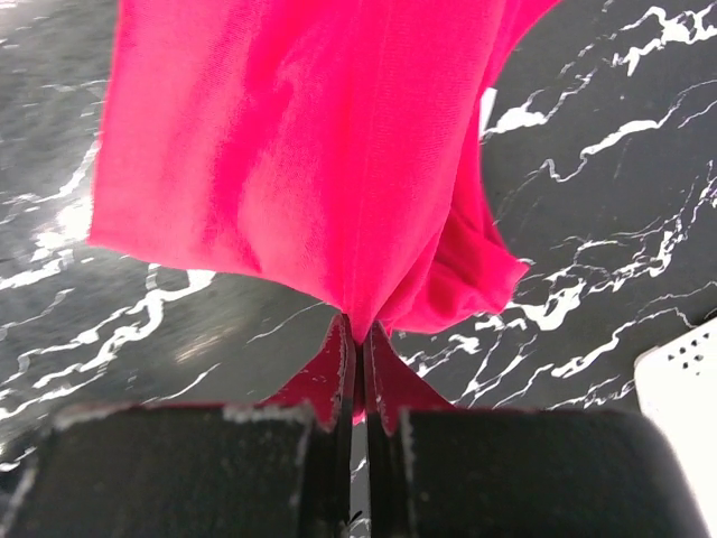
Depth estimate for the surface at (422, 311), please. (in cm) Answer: 22.3
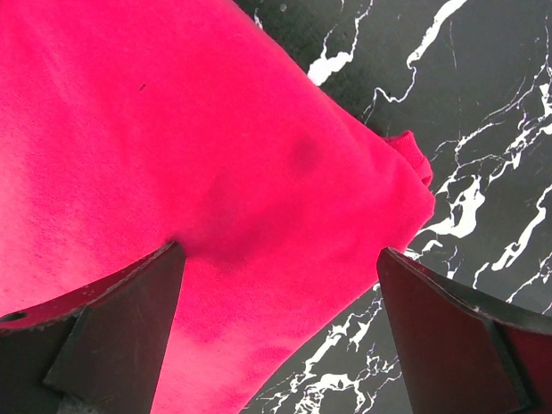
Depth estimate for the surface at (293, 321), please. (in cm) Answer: 17.1
